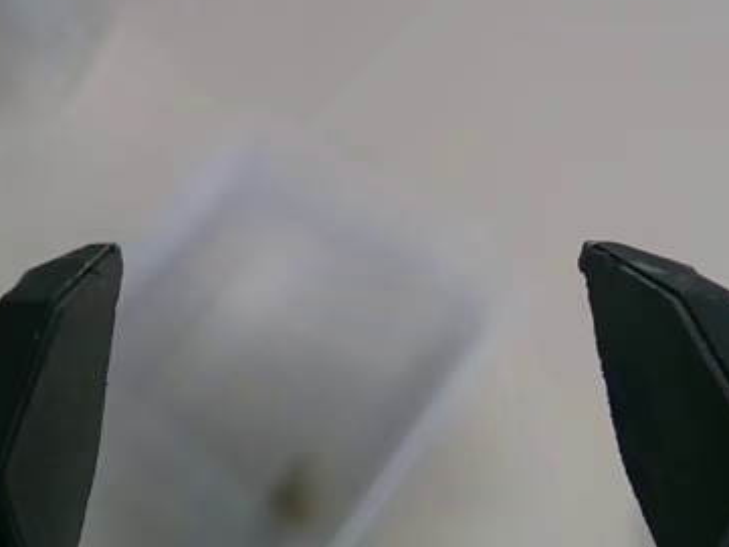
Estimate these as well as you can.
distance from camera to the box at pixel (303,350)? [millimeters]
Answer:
It's 257 mm away.
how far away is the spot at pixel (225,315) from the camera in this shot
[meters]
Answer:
I'd say 0.267 m.
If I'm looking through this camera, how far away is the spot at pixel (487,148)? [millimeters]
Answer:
Roughly 304 mm.
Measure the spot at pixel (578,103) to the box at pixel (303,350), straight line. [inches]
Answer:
Somewhere around 5.8 in.
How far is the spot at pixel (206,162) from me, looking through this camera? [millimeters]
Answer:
The spot at pixel (206,162) sits about 314 mm away.
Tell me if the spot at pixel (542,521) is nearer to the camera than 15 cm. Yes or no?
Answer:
no
